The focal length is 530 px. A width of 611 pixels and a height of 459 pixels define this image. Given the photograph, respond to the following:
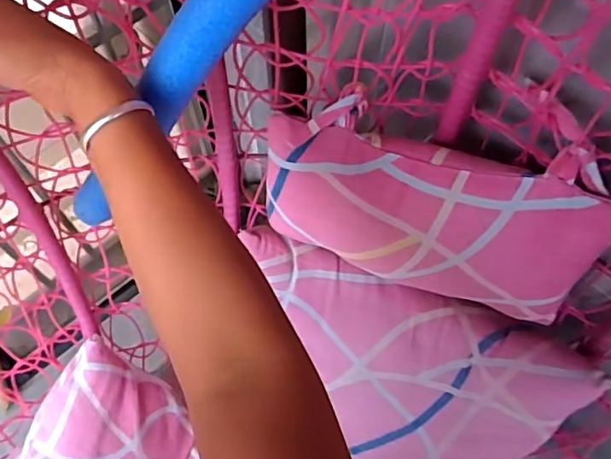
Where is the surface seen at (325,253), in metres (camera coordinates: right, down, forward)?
(0.023, 0.029, 0.643)

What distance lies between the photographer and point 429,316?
24.55 inches

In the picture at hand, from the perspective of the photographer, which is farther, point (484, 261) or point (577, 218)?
point (484, 261)

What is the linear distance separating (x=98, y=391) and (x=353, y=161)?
435 millimetres

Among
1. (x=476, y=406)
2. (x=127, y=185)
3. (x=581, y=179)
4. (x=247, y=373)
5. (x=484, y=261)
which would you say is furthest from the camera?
(x=476, y=406)

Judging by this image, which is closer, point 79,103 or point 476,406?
point 79,103

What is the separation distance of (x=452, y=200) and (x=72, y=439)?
527mm

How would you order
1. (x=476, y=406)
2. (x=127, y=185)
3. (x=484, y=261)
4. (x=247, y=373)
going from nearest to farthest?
(x=247, y=373)
(x=127, y=185)
(x=484, y=261)
(x=476, y=406)

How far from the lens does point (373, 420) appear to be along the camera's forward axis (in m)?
0.667

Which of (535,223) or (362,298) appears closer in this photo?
(535,223)

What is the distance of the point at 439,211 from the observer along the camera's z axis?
1.629ft

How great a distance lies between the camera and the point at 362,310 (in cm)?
64.5

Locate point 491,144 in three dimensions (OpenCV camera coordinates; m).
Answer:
(0.188, -0.087, 0.555)

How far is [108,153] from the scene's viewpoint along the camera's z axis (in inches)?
12.36

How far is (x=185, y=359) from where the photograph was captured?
0.301 m

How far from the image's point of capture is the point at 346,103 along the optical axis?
47.1 centimetres

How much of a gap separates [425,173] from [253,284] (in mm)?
240

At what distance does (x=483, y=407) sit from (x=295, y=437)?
42.0 cm

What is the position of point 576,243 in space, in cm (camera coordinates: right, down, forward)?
(22.5, 1.1, 46.2)

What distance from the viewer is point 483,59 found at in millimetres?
400

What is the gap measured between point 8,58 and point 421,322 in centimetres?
49.4

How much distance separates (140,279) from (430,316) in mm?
396

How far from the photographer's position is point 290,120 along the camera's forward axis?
51.4 centimetres
